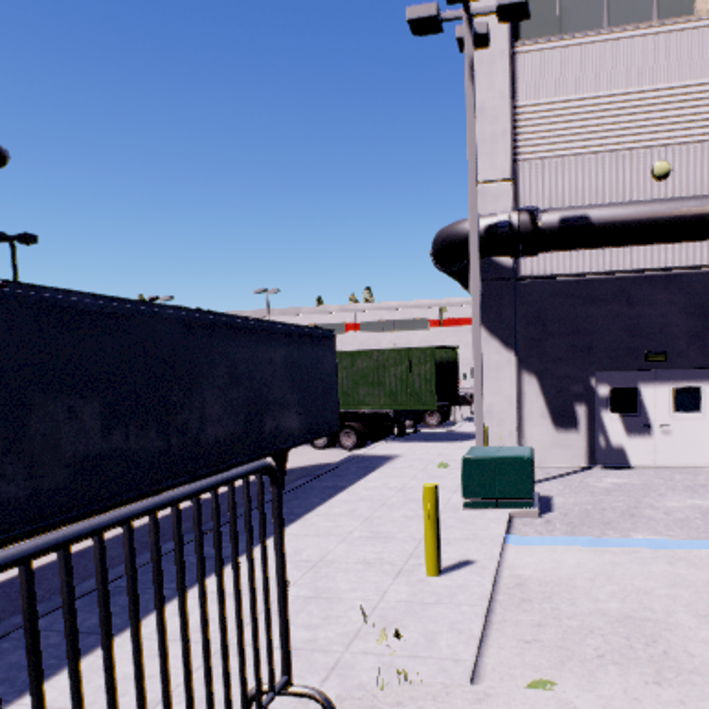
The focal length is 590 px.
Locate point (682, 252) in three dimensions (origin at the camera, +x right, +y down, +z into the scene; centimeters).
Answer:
(828, -252, 1426)

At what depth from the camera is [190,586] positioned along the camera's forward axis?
7546mm

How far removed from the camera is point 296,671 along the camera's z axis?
202 inches

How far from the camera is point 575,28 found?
15.3m

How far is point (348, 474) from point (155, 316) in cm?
729

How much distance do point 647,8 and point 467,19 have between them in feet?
19.0

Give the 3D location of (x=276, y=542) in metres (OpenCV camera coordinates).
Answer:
(-0.27, 0.69, 2.12)

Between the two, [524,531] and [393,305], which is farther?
[393,305]

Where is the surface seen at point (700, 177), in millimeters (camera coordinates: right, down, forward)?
(8606, -4336, 14179)

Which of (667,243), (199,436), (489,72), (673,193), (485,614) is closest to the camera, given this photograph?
(485,614)

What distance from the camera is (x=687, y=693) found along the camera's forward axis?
171 inches

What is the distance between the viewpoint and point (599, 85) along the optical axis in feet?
49.2

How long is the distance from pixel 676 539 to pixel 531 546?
2.35 metres

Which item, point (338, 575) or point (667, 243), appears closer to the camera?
point (338, 575)

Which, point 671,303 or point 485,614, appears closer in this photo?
point 485,614

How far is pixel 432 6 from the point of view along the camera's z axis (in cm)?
1242

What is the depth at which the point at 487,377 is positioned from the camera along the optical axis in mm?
15541

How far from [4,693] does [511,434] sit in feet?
40.9

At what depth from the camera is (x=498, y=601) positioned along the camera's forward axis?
653 centimetres

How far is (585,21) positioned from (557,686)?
52.5ft

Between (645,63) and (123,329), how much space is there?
13.8 m

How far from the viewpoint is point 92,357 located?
8048 millimetres

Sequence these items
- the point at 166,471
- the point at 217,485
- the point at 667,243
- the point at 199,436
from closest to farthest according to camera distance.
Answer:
the point at 217,485 < the point at 166,471 < the point at 199,436 < the point at 667,243
